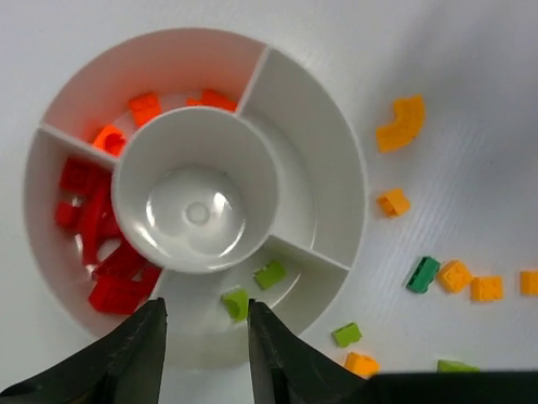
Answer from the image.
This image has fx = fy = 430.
- Name the object, the light green lego located at 271,274 or the round white plastic dish located at 243,155, that is closer to the gripper's fingertips.
- the round white plastic dish
- If the gripper's fingertips can go 0.049 meters, is the central cup close enough to reach in a straight line? (yes/no)
- no
